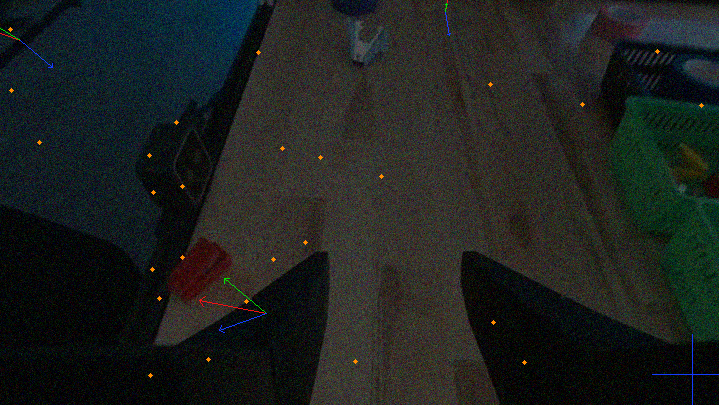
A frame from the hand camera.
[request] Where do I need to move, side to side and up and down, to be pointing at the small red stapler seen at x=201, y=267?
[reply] 4.6 inches left, 2.5 inches down
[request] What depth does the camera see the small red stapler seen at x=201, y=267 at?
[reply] 9.1 inches
